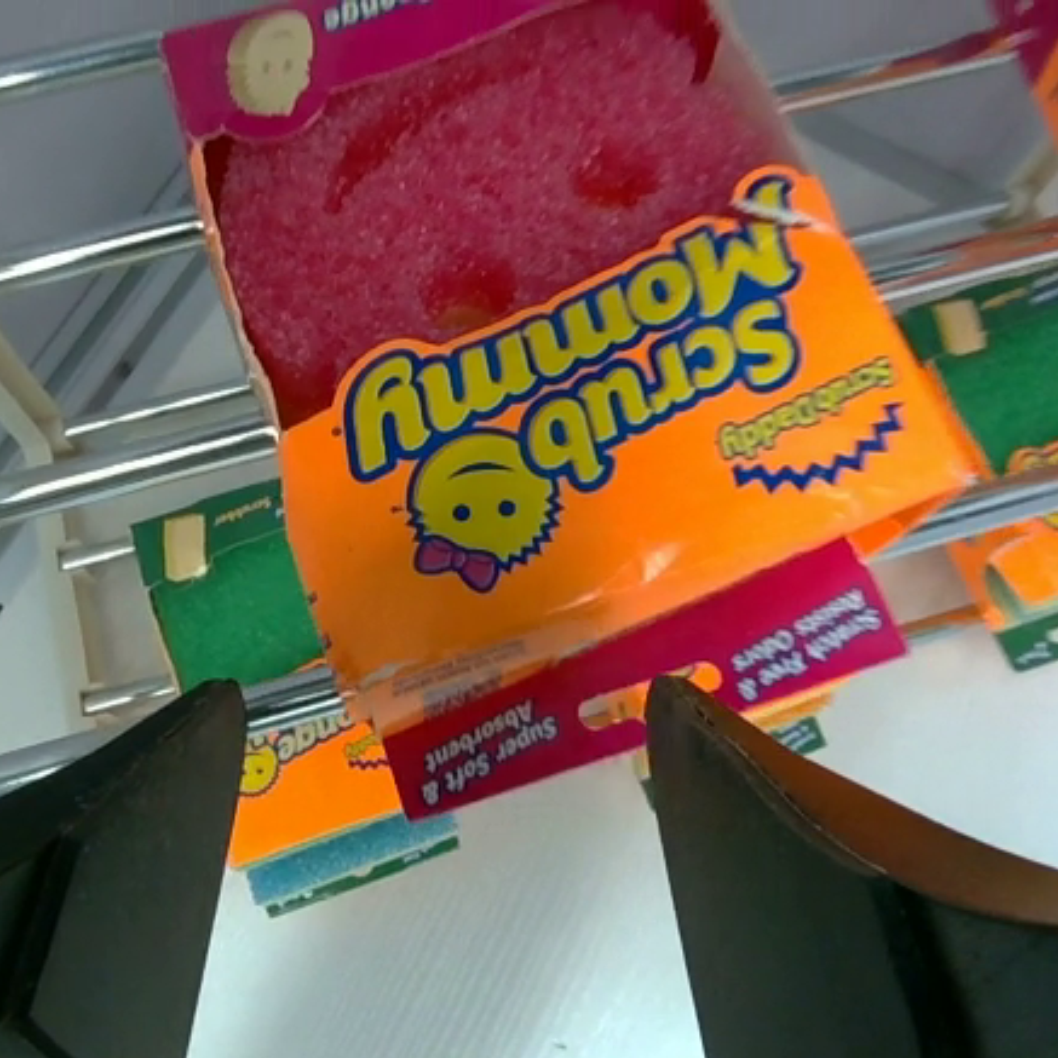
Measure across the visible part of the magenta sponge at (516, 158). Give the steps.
Real span: about 9.2 cm
Edges: (237, 297), (699, 68)
Span in pixels = sqrt((699 - 237)^2 + (297 - 68)^2) = 516 px
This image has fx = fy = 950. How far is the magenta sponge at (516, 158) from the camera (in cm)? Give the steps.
Distance from the camera = focal length * real span / span in pixels = 950 * 9.2 / 516 = 16.9 cm
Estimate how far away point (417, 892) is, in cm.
35.3
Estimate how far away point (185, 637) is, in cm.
30.1
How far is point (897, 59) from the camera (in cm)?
23.4
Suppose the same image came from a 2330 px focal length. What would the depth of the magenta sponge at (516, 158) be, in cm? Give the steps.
Distance from the camera = focal length * real span / span in pixels = 2330 * 9.2 / 516 = 41.5 cm
